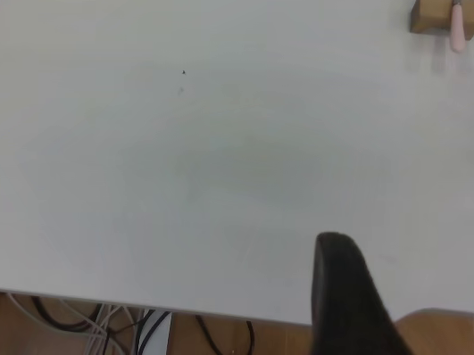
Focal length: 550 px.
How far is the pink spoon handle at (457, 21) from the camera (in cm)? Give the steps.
Physical size: about 4.9 cm
Edges: (457, 4), (457, 52)
Apparent size = 52 - 4 = 48 px
Depth = focal length * physical size / apparent size = 550 * 4.9 / 48 = 56.1 cm
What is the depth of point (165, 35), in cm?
57.7
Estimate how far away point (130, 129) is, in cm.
52.9
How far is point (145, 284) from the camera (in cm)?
46.4
